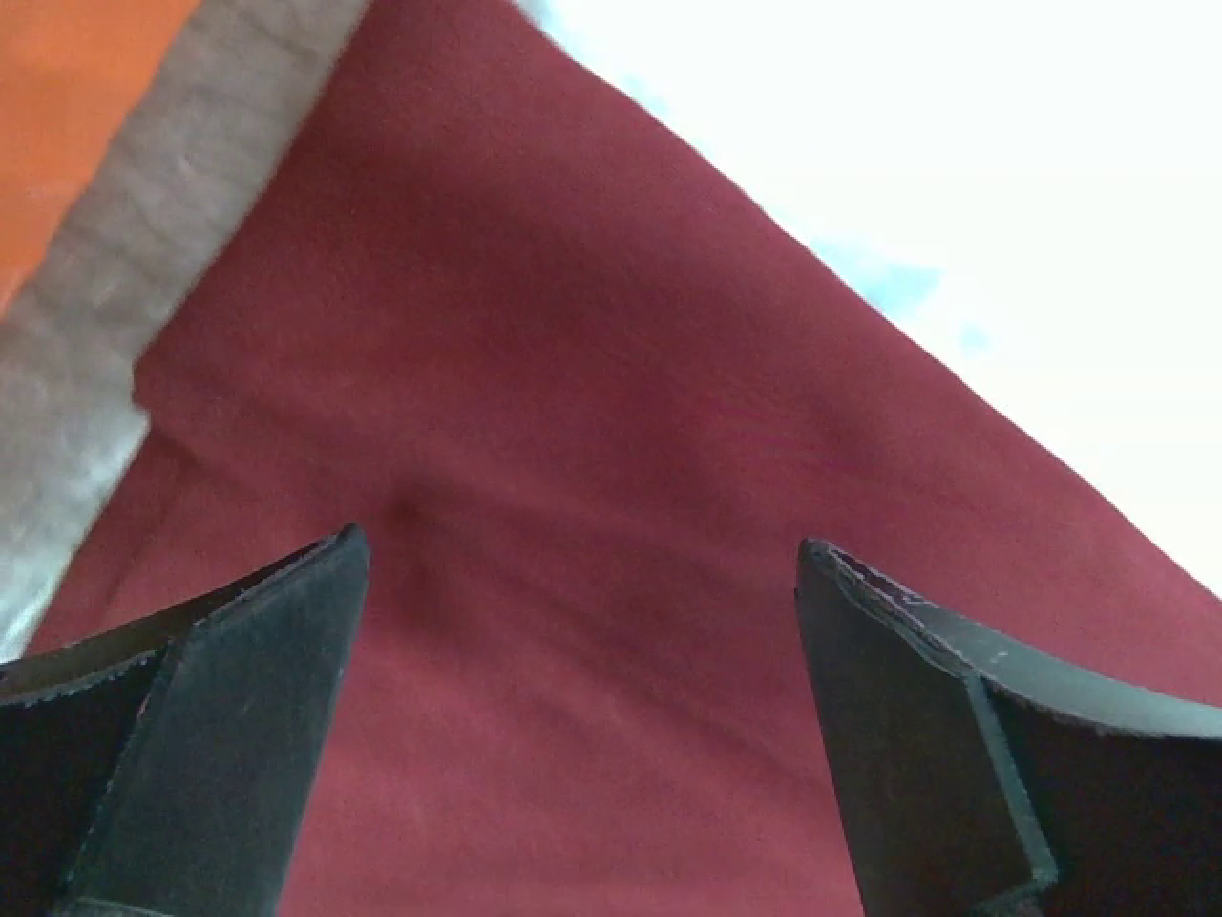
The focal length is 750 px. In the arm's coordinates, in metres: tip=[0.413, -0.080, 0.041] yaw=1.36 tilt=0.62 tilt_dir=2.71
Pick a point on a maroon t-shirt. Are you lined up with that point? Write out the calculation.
Maroon t-shirt: at (499, 333)
Where the gripper would land if lowered straight down: (567, 514)
Offset right in the picture ~ -0.014 m
Offset up in the picture ~ 0.041 m
Picture right, in the arm's axes = (cos(yaw), sin(yaw)) = (cos(1.36), sin(1.36)) = (0.209, 0.978)
Picture up, in the arm's axes = (-sin(yaw), cos(yaw)) = (-0.978, 0.209)
Move = offset right * picture right + offset up * picture up = -0.014 * (0.209, 0.978) + 0.041 * (-0.978, 0.209) = (-0.043, -0.005) m
New position = tip + move = (0.413, -0.080) + (-0.043, -0.005) = (0.370, -0.085) m
Length of the move = sqrt((-0.043)**2 + (-0.005)**2) = 0.043 m
Lined up (within 0.02 m)? 0.043 >= 0.02, so no
